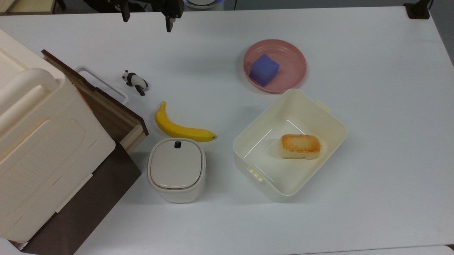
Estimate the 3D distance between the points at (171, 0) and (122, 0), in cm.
9.7
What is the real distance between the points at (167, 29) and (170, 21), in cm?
2.1
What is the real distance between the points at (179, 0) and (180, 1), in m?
0.009
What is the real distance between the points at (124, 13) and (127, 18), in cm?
2.0
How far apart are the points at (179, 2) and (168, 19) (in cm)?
4.9
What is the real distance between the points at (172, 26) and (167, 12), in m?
0.039
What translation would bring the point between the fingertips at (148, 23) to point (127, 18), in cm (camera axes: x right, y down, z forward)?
-4.1, -1.0, -0.2
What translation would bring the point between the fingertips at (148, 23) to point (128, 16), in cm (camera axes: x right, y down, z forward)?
-4.1, -1.5, 0.1
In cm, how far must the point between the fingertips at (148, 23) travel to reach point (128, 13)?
4.4
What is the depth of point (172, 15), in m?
0.609
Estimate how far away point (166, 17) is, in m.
0.611
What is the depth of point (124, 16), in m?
0.637
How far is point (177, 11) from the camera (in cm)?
59.2
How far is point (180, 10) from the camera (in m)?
0.608
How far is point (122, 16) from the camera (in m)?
0.638
